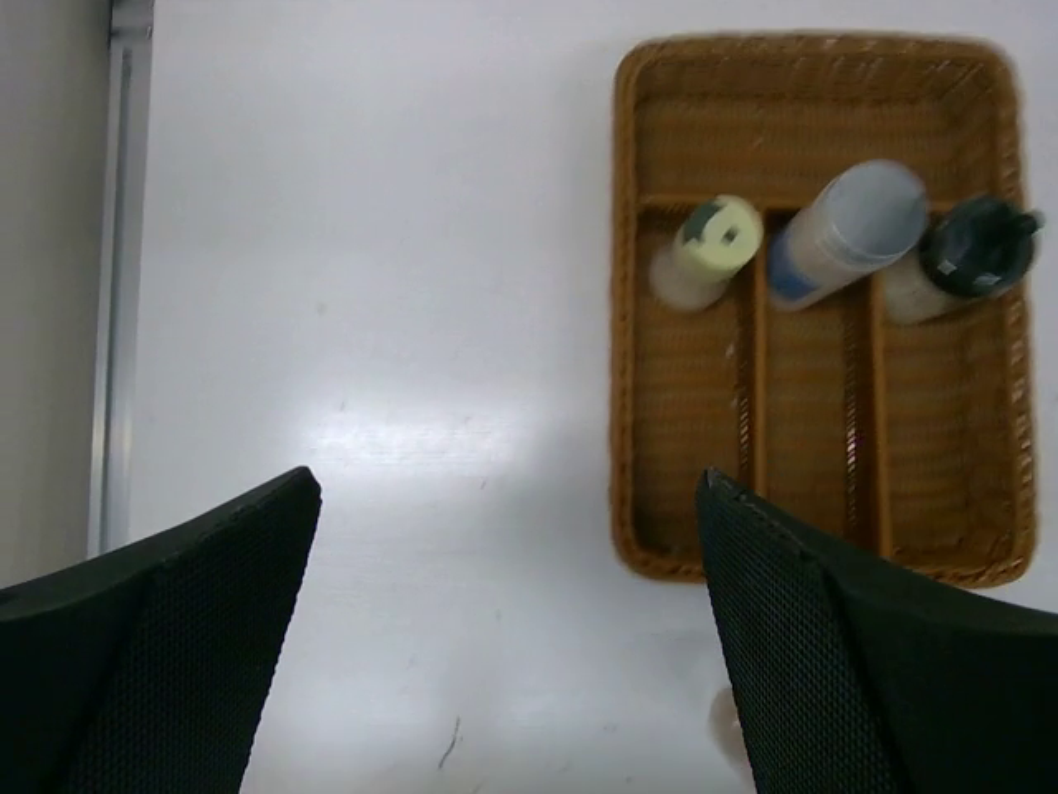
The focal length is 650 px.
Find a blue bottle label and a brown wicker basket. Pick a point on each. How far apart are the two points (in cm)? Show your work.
Blue bottle label: at (787, 282), depth ≈ 45.1 cm
Brown wicker basket: at (876, 429), depth ≈ 45.5 cm
Gap in the image plane ≈ 12.2 cm
Depth gap = 45.5 - 45.1 = 0.4 cm
Total distance = √(gap in the image plane² + depth gap²) = √(12.2² + 0.4²) = 12.2 cm
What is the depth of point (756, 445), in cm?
45.6
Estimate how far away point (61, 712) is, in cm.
6.8
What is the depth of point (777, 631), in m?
0.097
